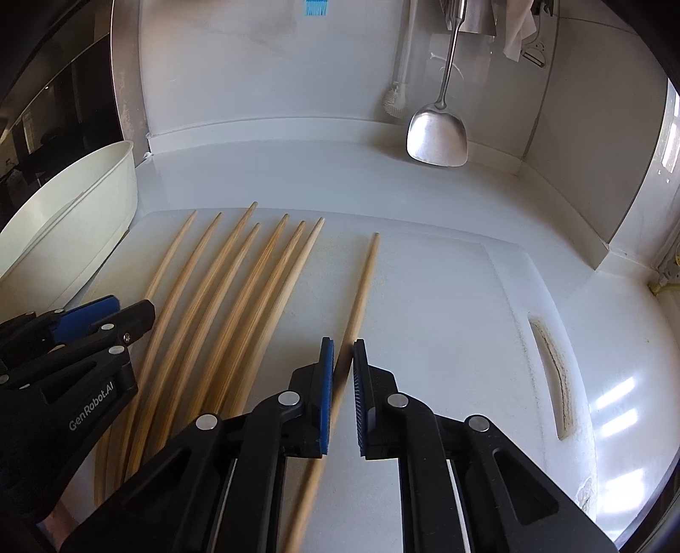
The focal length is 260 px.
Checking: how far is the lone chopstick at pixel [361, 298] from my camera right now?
0.153 m
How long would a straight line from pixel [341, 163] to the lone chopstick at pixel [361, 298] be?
0.231 m
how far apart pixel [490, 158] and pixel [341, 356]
0.468 m
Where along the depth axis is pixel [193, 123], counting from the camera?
0.346 m
